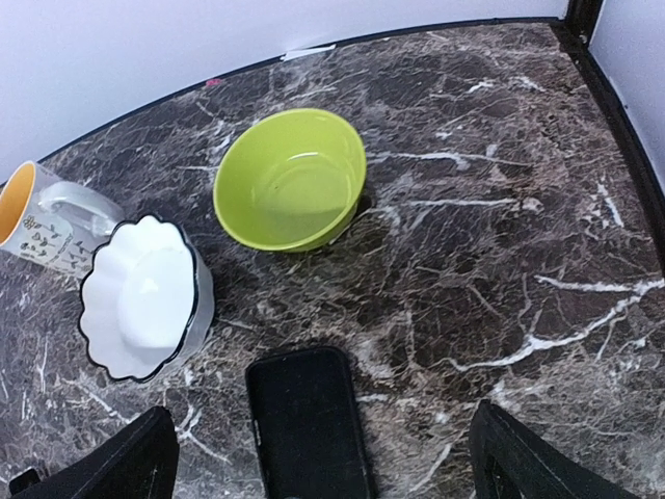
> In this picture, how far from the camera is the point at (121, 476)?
6.2 cm
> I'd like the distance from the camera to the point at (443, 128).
27.6 cm
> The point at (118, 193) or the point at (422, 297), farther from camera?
The point at (118, 193)
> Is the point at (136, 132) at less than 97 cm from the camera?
Yes
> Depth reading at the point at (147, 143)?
37.7 cm
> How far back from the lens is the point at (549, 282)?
21.5 cm
